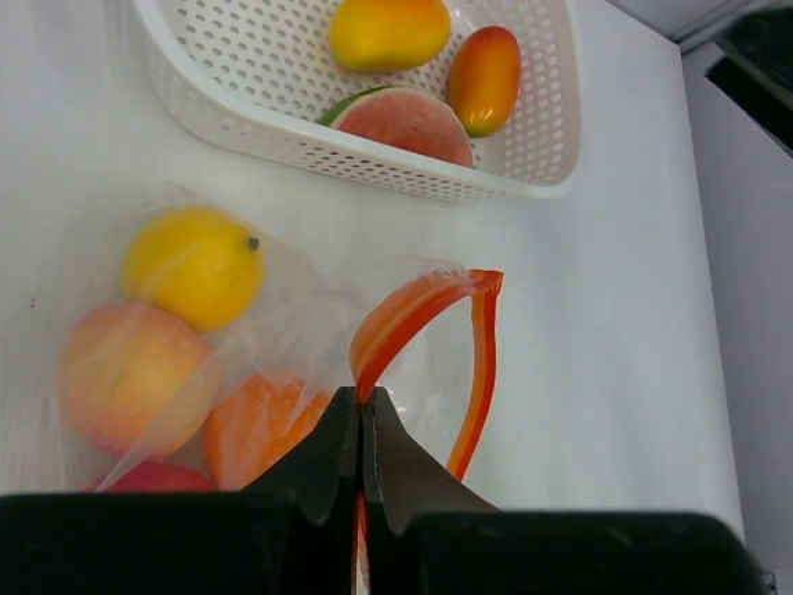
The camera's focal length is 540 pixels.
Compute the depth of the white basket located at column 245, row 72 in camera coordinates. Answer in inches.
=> About 14.7 inches.
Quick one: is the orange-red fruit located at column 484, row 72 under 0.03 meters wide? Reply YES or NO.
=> NO
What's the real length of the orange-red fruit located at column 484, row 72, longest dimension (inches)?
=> That's around 3.6 inches.
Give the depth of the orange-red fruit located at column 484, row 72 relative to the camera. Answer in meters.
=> Its depth is about 0.435 meters.
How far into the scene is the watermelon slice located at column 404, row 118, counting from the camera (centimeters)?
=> Somewhere near 39.7 centimeters.
